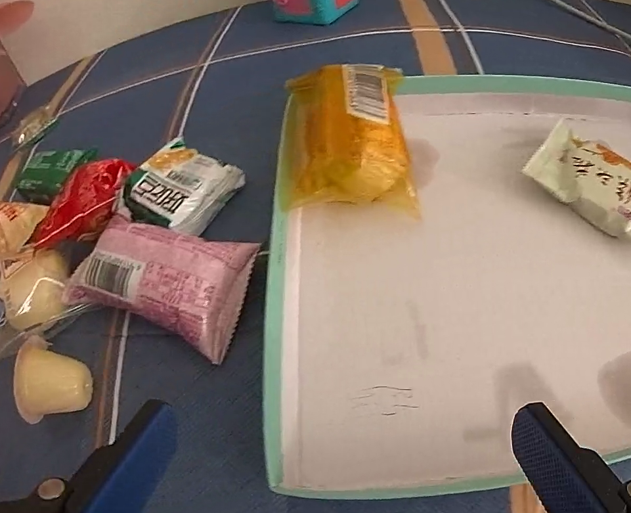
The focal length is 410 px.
How far is the surface at (201, 66) from where the picture was taken? 351 mm
If I'm looking through this camera, how far away is the surface at (615, 88)? 216 mm
Which is closer to the camera if you compare the surface at (260, 159) and the surface at (396, 6)? the surface at (260, 159)
The surface at (516, 345) is how far from the camera? 165 mm
Compute the norm of the vector from the surface at (260, 159) to the surface at (615, 88). 263 mm
What's the depth to the surface at (304, 150)? 202 mm
Find the depth of the surface at (609, 379). 146 mm
